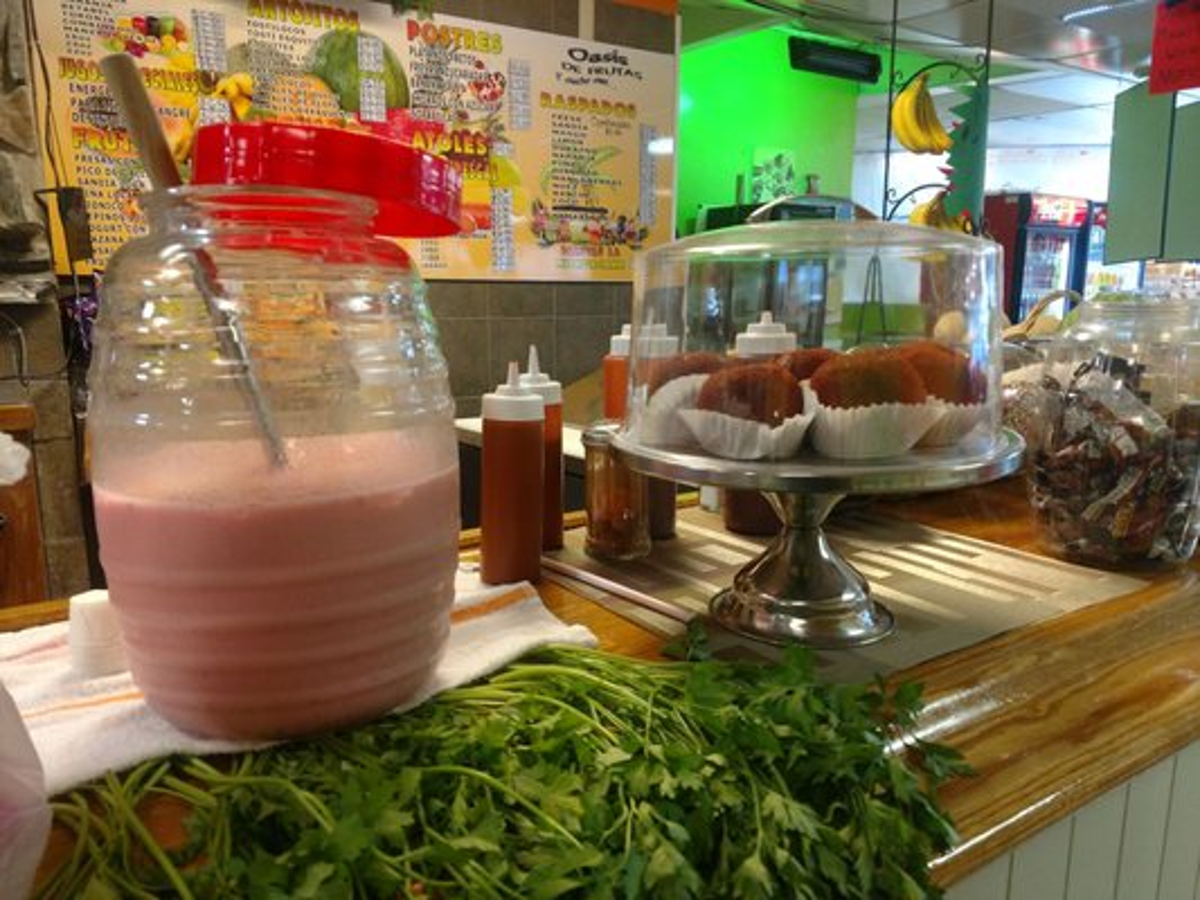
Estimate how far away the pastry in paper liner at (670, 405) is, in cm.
87.5
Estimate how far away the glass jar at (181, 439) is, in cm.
56.2
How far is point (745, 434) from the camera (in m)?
0.79
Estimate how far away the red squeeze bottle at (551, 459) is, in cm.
100.6
